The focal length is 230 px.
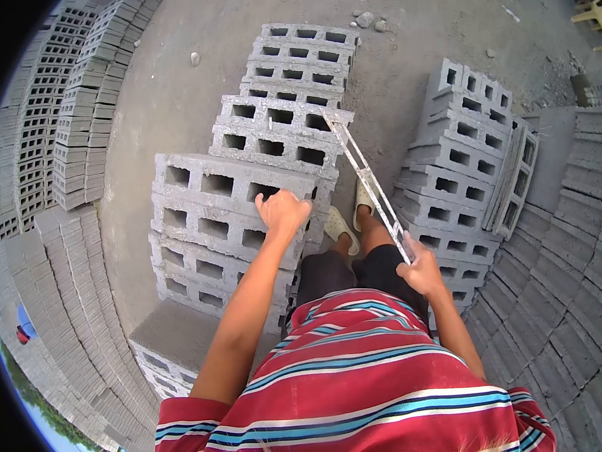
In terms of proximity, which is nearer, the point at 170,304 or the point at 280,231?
the point at 280,231

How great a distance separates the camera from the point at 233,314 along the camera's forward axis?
283 millimetres

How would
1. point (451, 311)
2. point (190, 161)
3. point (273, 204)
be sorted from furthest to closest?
point (190, 161), point (273, 204), point (451, 311)

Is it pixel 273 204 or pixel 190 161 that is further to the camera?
pixel 190 161

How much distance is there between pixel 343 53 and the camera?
68.4 cm

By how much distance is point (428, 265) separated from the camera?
0.34m

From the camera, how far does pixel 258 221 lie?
18.82 inches

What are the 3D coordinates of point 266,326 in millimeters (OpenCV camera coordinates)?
(-98, 262, 567)

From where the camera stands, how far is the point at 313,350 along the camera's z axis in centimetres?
20.3

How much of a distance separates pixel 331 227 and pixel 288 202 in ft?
2.39

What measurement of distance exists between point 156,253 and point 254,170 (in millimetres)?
368

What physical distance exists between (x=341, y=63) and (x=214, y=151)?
1.815ft

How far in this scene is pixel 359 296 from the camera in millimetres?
386

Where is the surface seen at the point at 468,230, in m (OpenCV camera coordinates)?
(0.581, 0.015, 0.652)

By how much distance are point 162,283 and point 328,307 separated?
503 mm

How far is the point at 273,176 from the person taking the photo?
1.451ft

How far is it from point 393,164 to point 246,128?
733mm

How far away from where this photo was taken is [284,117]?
0.60m

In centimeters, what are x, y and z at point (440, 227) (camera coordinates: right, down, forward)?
(45.5, 0.2, 66.4)

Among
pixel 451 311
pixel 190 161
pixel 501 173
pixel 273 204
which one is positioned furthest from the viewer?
pixel 501 173

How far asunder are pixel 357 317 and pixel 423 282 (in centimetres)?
13.0

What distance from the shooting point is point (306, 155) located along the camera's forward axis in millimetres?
817
